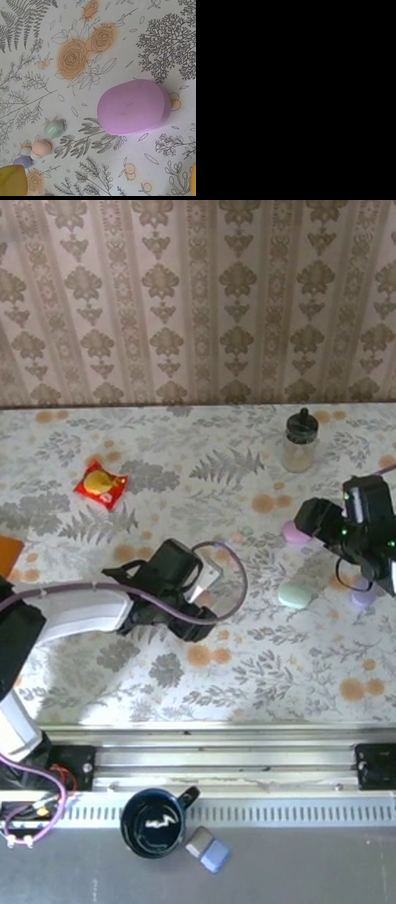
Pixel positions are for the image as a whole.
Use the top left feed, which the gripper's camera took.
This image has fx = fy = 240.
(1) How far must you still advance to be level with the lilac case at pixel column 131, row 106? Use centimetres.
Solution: 8.8cm.
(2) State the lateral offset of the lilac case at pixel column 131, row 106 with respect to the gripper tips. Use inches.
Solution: 0.8in to the right.
